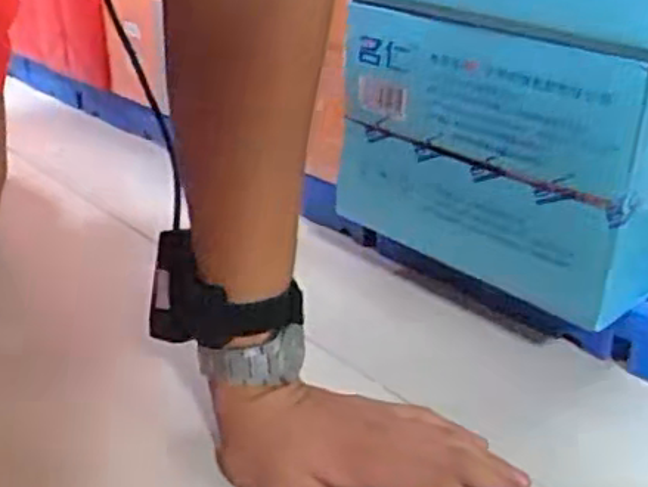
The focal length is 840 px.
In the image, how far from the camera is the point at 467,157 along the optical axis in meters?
0.559

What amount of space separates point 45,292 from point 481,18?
544mm

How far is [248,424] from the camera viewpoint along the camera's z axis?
1.564ft

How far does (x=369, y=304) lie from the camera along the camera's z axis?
28.21 inches

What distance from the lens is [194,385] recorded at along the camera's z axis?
21.91 inches

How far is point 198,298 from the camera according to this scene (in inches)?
19.57

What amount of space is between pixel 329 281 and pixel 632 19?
365 millimetres

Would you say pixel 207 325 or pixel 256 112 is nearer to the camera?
pixel 256 112

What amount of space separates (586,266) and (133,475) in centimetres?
32.9

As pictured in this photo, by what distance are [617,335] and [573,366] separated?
0.050 meters

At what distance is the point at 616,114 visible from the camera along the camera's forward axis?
1.525ft

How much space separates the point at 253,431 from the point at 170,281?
106 millimetres

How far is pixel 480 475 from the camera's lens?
45.8 cm

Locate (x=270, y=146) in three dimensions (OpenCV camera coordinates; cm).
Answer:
(-2.7, -4.9, 42.9)

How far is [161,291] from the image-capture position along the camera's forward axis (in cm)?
51.4

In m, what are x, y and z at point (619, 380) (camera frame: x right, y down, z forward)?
(0.205, 0.095, 0.582)

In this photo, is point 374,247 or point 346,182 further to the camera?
point 374,247

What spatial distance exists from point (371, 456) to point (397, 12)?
0.959 ft

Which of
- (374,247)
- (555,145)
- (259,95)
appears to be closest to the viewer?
(259,95)

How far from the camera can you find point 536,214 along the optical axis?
525 mm

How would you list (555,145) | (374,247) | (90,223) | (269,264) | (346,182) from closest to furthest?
(269,264) < (555,145) < (346,182) < (374,247) < (90,223)

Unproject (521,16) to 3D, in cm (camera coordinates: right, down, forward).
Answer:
(11.8, -13.6, 50.4)

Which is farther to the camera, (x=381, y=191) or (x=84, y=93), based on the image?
(x=84, y=93)
